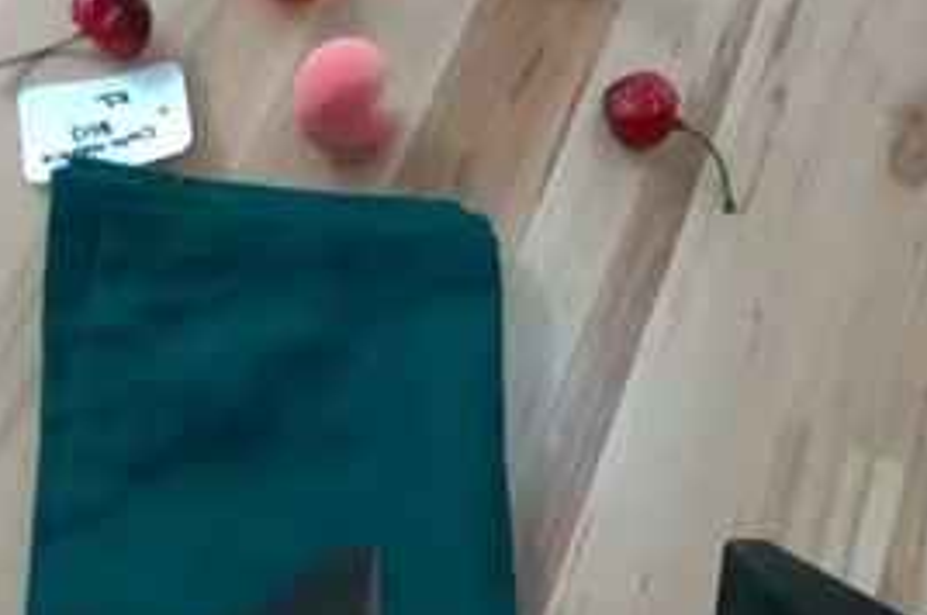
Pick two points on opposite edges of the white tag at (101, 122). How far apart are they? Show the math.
True size ≈ 5.0 cm
Edges: (22, 137), (189, 107)
Apparent size = √((189 − 22)² + (137 − 107)²) = 170 px
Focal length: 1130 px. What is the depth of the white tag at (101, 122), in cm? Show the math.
Depth = focal length × true size ÷ apparent size = 1130 × 5.0 ÷ 170 = 33.2 cm
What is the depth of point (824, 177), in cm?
36.5
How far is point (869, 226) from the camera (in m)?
0.361
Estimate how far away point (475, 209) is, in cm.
34.4
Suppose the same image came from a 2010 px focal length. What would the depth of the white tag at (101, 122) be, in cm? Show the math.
Depth = focal length × true size ÷ apparent size = 2010 × 5.0 ÷ 170 = 59.1 cm
